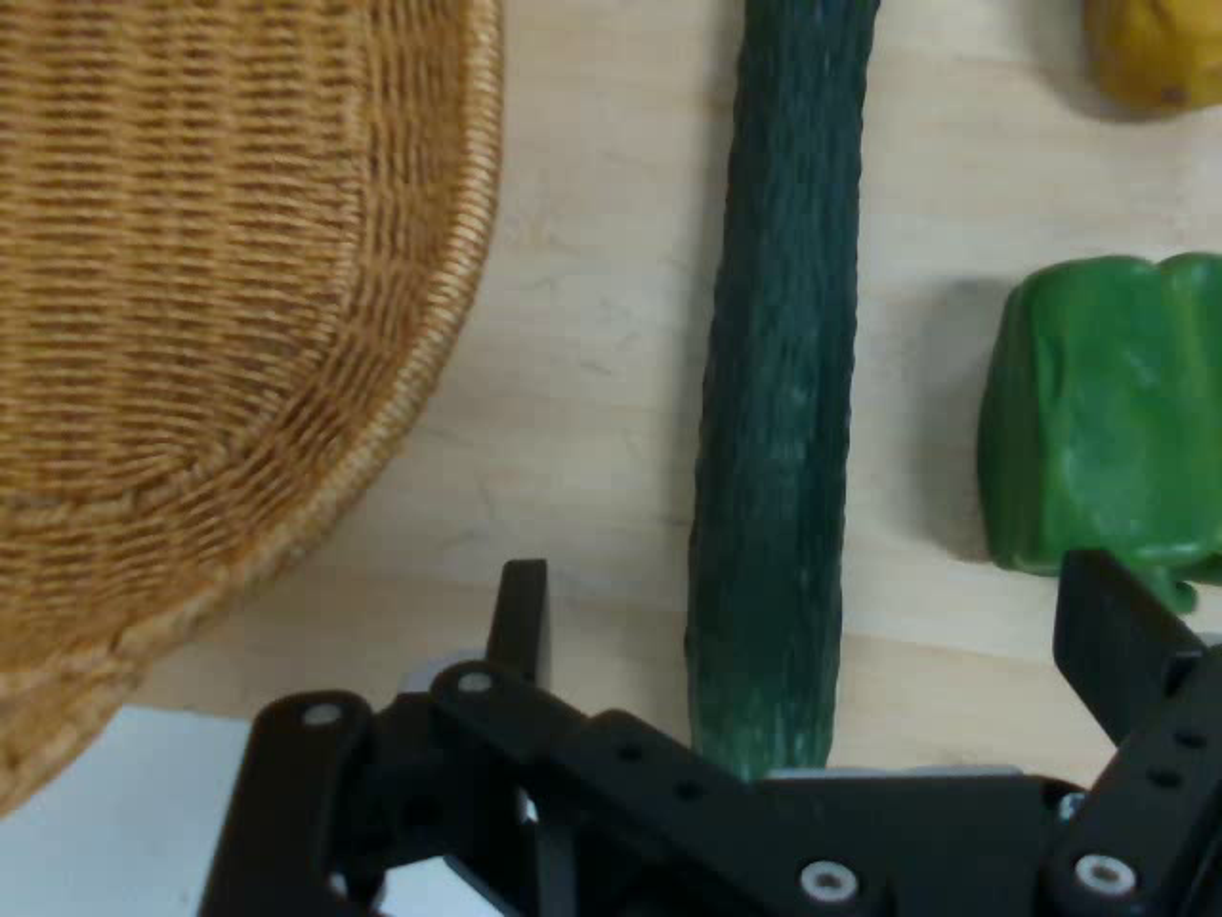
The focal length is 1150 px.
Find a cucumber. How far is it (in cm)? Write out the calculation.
Position in the image: (778, 373)
Endpoints: (705, 383), (848, 391)
Span in the image = sqrt((848 - 705)**2 + (391 - 383)**2) = 143 px
Physical span ~ 3.7 cm
Distance = focal length * physical span / span in the image = 1150 * 3.7 / 143 = 29.8 cm
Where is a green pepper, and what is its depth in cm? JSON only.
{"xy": [1100, 415], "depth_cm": 26.5}
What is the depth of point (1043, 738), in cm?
31.4
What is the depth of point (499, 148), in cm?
26.0
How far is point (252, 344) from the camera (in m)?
0.32
